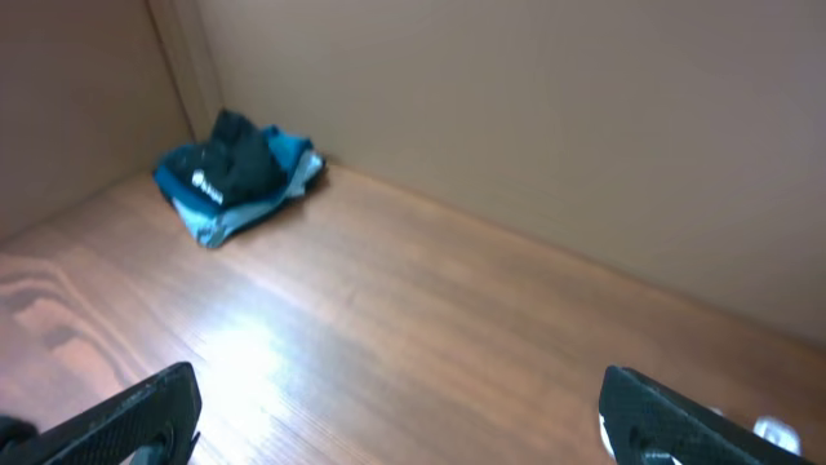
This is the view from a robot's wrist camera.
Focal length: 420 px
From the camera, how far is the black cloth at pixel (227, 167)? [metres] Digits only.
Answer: 0.831
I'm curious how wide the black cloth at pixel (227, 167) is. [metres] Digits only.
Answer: 0.173
